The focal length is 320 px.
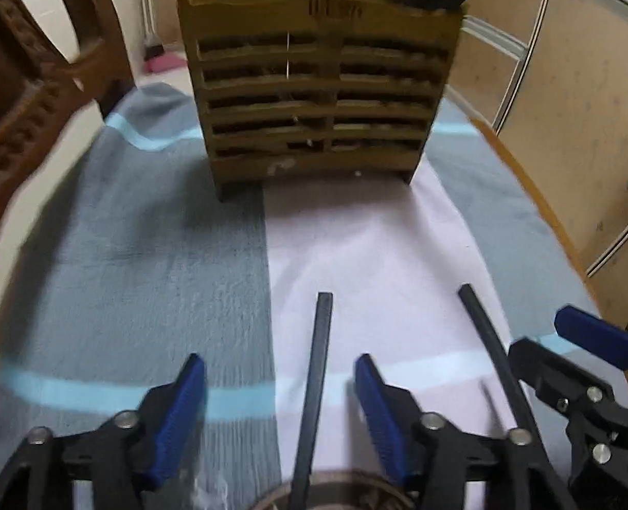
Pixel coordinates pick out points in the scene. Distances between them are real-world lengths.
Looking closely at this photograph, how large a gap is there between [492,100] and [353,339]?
76.5 cm

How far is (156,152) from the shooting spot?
220mm

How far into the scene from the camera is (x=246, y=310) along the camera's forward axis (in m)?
0.149

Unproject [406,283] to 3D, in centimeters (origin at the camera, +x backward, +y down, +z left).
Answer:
(-16.4, 1.5, -5.0)

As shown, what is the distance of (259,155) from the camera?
176 mm

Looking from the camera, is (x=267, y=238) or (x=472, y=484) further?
(x=267, y=238)

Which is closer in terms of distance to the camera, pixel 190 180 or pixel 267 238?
pixel 267 238

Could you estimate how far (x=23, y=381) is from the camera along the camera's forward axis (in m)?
0.098

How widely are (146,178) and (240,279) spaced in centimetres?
11.5

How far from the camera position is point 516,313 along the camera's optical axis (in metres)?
0.156

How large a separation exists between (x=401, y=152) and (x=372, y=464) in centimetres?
17.9

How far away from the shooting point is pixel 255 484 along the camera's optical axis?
10.0cm

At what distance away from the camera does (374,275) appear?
0.166 m

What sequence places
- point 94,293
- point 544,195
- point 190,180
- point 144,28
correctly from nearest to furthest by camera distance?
point 94,293 < point 190,180 < point 544,195 < point 144,28

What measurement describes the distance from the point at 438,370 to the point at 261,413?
8.4 centimetres

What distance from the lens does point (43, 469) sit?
0.041 metres

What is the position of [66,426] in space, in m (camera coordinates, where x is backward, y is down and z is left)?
(-0.096, 0.079, 0.113)

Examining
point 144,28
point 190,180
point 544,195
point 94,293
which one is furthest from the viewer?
point 144,28

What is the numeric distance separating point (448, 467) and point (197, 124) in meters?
0.284

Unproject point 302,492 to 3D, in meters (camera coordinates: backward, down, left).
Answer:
(-0.099, 0.094, 0.002)

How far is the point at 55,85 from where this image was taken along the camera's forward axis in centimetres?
12.3

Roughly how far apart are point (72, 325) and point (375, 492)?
16.9 cm

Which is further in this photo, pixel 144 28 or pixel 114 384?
pixel 144 28
